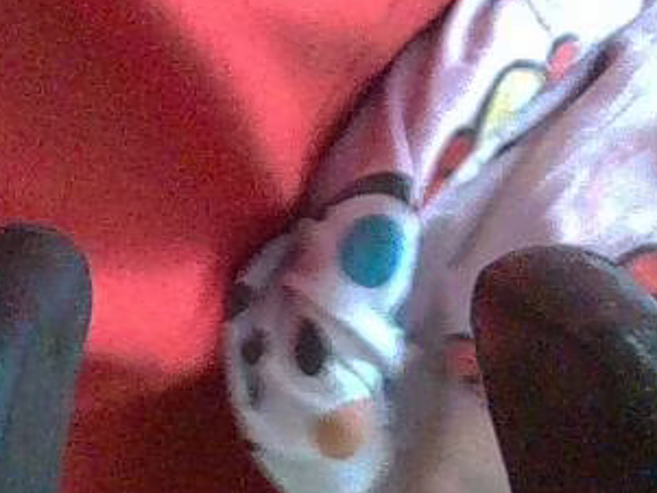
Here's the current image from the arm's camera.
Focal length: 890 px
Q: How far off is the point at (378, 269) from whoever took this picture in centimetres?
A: 25.9 cm
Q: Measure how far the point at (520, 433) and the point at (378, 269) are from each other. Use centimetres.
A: 16.3 cm
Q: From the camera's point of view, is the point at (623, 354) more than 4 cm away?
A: yes
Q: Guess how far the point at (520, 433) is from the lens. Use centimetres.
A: 9.6 cm
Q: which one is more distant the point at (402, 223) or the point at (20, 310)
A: the point at (402, 223)
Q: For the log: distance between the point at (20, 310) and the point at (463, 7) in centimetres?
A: 24.4 cm
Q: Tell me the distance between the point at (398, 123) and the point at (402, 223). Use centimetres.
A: 3.6 cm
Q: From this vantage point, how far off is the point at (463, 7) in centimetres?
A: 29.4 cm
